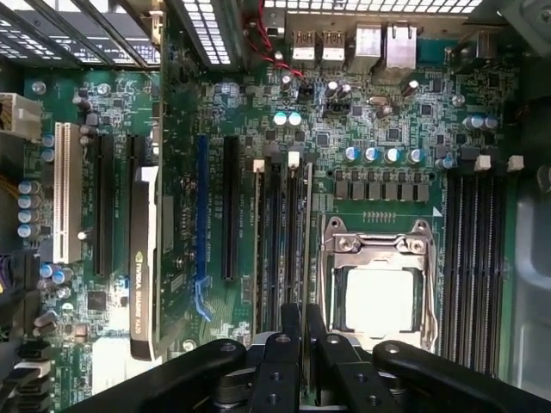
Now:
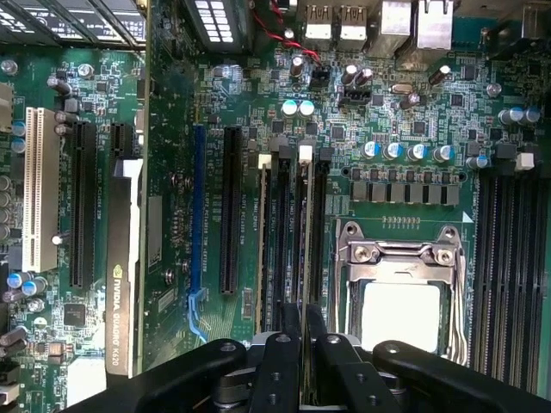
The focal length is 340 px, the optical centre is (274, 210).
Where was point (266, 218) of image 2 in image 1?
[261, 215]
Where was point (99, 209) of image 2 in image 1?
[116, 209]
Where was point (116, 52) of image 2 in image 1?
[130, 72]
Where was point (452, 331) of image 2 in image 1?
[425, 311]
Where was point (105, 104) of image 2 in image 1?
[121, 118]
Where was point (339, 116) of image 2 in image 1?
[324, 125]
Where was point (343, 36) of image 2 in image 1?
[324, 57]
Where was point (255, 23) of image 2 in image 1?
[249, 47]
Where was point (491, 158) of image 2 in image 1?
[457, 160]
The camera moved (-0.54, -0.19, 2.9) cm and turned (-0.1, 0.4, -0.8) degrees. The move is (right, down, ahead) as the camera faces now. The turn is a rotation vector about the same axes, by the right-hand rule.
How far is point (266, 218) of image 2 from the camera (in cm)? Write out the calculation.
In image 1: (261, 215)
Lens distortion: small
Corrected for the turn = (261, 215) rotated by (0.1, -0.4, 0.8) degrees = (259, 214)
Shift in x = 259 − 266 = -7 px, too small to triangulate
Depth ≈ 18.5 cm
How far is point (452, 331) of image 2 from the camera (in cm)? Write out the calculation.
In image 1: (425, 311)
Lens distortion: small
Corrected for the turn = (425, 311) rotated by (0.1, -0.4, 0.8) degrees = (421, 312)
Shift in x = 421 − 452 = -31 px
Pixels from centre = 421 − 274 = 147 px
Depth = (focal length × move right − pixels from centre × move ahead) ÷ shift = (340 × (-0.54) − 147 × 2.9) ÷ (-31) = (-183.6 − 426.3) ÷ (-31) = -609.9 ÷ (-31) = 19.7 cm
